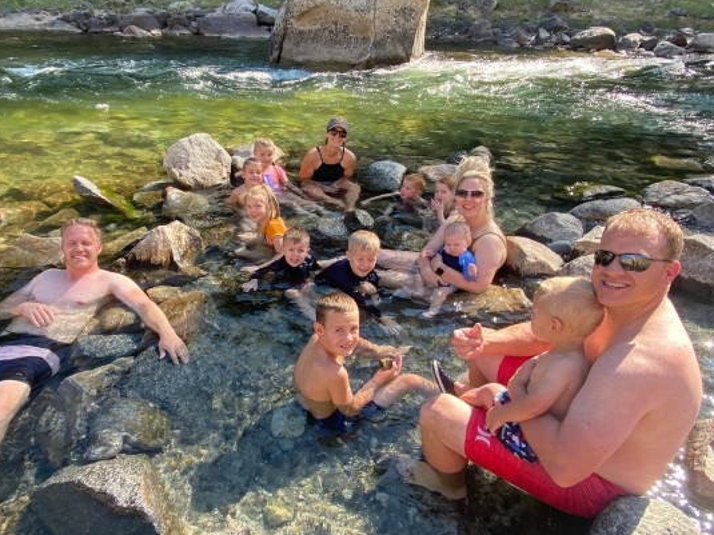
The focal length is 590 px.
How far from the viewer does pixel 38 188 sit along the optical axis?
299 inches

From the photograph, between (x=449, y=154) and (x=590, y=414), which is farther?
(x=449, y=154)

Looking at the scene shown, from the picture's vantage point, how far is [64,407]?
12.3ft

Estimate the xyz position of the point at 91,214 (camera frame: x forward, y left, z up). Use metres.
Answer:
(6.94, 3.22, 0.65)

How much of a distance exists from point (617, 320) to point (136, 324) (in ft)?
11.9

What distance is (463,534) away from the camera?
125 inches

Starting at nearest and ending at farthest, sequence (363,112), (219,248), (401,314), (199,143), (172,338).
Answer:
(172,338)
(401,314)
(219,248)
(199,143)
(363,112)

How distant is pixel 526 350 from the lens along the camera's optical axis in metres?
3.50

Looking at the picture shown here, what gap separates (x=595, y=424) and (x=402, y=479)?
1307mm

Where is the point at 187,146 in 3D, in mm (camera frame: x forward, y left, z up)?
(8019, 2355, 1681)

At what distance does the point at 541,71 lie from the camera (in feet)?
53.4

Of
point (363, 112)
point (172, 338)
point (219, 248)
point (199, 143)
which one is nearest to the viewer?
point (172, 338)

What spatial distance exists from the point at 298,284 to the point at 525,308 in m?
2.10

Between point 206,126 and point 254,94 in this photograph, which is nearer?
point 206,126

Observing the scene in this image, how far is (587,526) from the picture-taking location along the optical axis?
3176mm

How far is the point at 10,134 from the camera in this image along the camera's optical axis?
9.92 meters

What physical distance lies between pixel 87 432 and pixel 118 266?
2398 millimetres

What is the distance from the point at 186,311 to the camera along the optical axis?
4.82 metres

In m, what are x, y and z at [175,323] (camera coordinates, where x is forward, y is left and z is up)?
(4.69, 1.48, -0.46)

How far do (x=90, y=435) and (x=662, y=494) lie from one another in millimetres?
3396

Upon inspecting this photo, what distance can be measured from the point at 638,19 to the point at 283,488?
23864 mm

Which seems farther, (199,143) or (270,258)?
(199,143)

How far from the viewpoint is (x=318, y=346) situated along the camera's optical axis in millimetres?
3818
